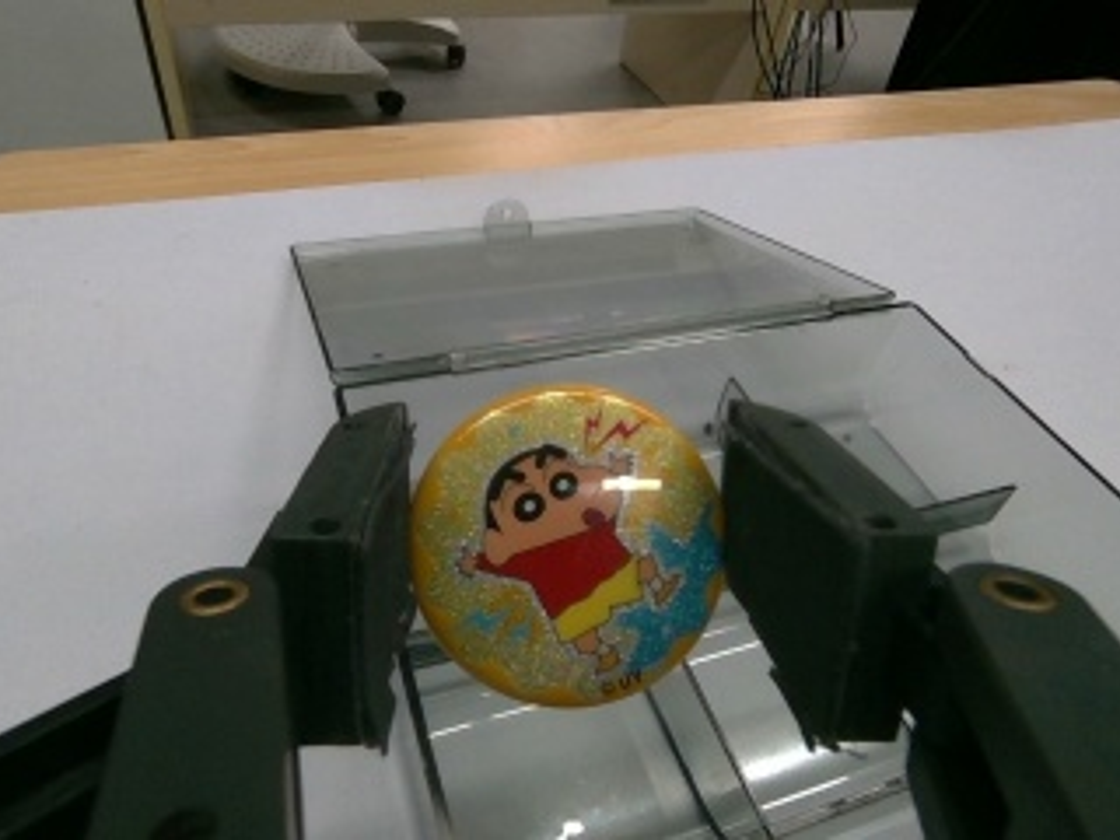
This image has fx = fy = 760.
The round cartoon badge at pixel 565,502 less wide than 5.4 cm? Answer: yes
